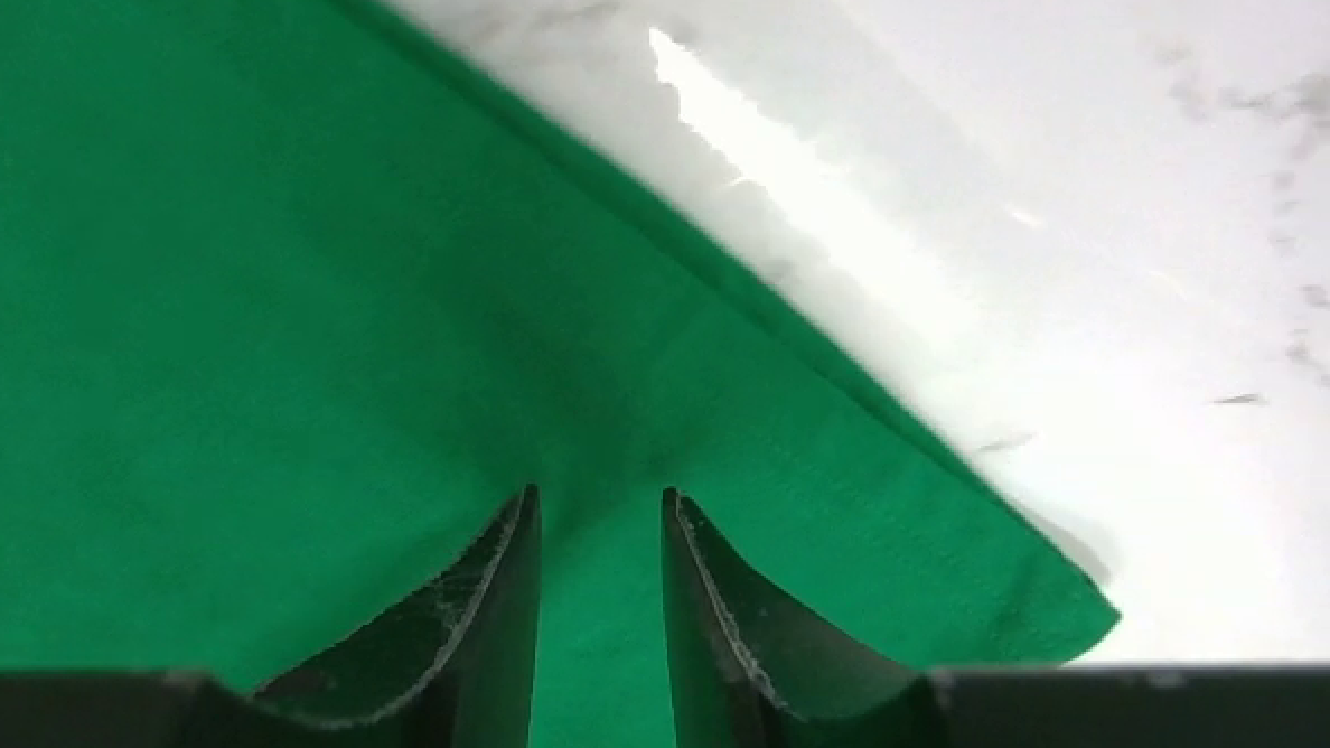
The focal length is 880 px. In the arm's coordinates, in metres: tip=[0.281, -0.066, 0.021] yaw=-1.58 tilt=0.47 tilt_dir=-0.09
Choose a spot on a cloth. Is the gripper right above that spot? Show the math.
Cloth: pixel (263, 292)
Where the gripper would land: (596, 489)
Gap right in the image ~ -0.053 m
Gap up in the image ~ 0.039 m
Image right, in the arm's axes = (cos(yaw), sin(yaw)) = (cos(-1.58), sin(-1.58)) = (-0.009, -1.000)
Image up, in the arm's axes = (-sin(yaw), cos(yaw)) = (1.000, -0.009)
Move = gap right * image right + gap up * image up = -0.053 * (-0.009, -1.000) + 0.039 * (1.000, -0.009) = (0.039, 0.053) m
Goal = tip + move = (0.281, -0.066) + (0.039, 0.053) = (0.320, -0.013) m
Distance to move = sqrt(0.039**2 + 0.053**2) = 0.066 m
Lined up (within 0.02 m)? 0.066 >= 0.02, so no
